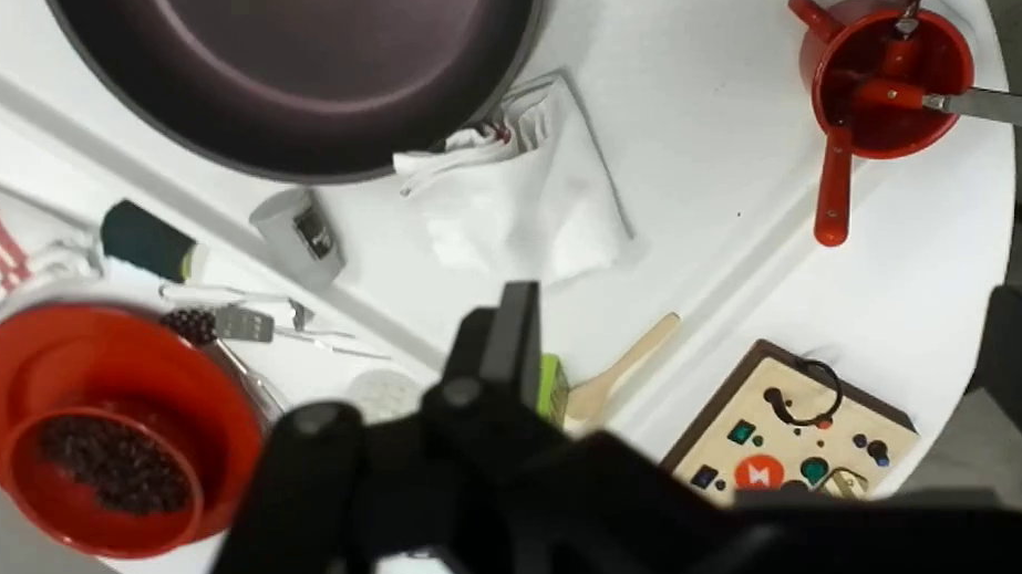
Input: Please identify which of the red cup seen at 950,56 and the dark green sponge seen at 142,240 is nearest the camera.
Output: That's the red cup.
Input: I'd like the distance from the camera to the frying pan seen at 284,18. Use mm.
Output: Somewhere near 550 mm.
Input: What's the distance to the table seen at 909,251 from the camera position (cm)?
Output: It's 59.5 cm away.
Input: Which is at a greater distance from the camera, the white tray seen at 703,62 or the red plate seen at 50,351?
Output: the red plate
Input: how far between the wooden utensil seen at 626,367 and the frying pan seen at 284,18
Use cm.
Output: roughly 35.6 cm
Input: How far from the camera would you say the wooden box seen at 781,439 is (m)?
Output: The wooden box seen at 781,439 sits about 0.642 m away.
